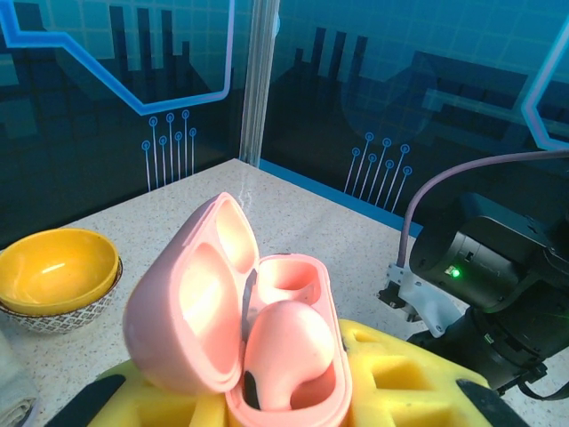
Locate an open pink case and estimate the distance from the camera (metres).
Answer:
(201, 302), 0.061 metres

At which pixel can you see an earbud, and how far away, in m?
(289,351), 0.053 m

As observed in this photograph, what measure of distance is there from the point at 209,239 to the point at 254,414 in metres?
0.03

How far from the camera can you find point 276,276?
0.318 feet

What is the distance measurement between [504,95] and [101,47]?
60.3cm

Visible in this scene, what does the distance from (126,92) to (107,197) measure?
0.18 metres

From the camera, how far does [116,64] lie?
0.50m

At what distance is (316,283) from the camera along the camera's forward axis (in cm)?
9.1

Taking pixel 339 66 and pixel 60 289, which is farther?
pixel 339 66

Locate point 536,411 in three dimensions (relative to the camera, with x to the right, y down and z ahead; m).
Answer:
(0.274, 0.216, 0.373)

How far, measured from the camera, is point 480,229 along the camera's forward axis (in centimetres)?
22.1

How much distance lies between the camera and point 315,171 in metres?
0.79

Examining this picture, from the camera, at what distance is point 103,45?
0.47m

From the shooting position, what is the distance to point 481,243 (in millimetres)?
225

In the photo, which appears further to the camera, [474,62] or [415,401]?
[474,62]

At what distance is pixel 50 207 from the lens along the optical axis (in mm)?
500

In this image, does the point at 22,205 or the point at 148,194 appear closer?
the point at 22,205

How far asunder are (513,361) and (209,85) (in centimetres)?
63.1

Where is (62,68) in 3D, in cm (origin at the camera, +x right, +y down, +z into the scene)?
(-28.7, -18.7, 44.3)
